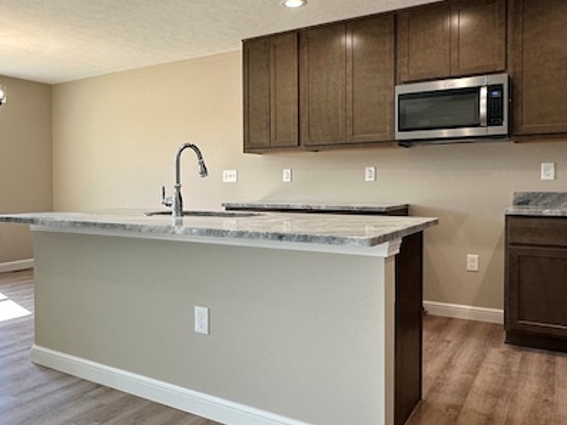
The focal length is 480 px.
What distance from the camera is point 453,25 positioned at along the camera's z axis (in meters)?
3.53

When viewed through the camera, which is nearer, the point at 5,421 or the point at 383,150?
the point at 5,421

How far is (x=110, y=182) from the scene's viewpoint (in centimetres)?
567

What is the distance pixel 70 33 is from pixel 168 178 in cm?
182

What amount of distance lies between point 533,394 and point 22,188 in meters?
5.67

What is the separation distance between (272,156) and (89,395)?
9.19ft

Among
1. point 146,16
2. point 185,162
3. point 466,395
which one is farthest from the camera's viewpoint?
point 185,162

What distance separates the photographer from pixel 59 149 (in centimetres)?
612

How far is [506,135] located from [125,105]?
158 inches

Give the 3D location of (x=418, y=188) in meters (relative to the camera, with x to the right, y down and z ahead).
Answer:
(1.08, -0.20, 4.04)

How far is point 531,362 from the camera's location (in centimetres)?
307

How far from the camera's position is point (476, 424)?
2.26 m

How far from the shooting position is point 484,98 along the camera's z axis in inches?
133

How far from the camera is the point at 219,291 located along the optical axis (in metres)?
2.17

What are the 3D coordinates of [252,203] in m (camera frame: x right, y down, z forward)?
(-0.29, -0.08, 4.40)

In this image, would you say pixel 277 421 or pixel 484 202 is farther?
pixel 484 202

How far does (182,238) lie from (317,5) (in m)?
2.28

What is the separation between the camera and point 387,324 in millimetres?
1851

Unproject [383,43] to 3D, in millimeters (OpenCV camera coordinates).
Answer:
(754, -1305, 3770)

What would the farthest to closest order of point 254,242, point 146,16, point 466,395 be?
point 146,16
point 466,395
point 254,242

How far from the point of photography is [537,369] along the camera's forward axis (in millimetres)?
2950

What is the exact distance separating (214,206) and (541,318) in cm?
299
